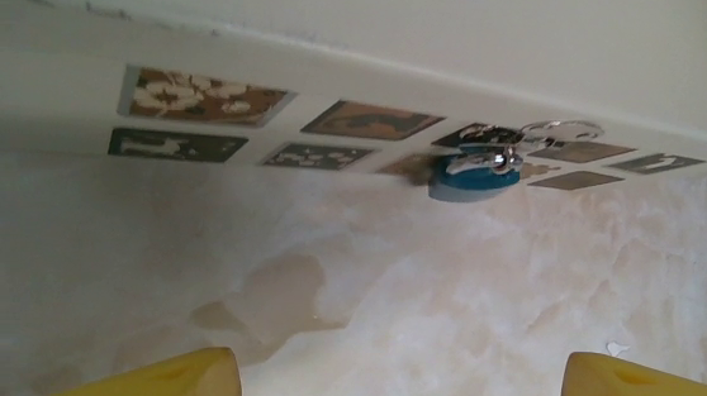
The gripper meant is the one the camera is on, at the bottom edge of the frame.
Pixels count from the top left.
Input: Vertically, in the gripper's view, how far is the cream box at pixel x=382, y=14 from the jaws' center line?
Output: up: 0.063m
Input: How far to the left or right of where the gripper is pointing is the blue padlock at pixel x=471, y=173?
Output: right: 0.021m
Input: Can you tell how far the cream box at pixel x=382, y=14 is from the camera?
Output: 0.076m
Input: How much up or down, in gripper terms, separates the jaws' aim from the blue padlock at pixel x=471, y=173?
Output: up: 0.012m
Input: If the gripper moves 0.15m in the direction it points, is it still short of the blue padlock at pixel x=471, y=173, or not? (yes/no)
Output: no
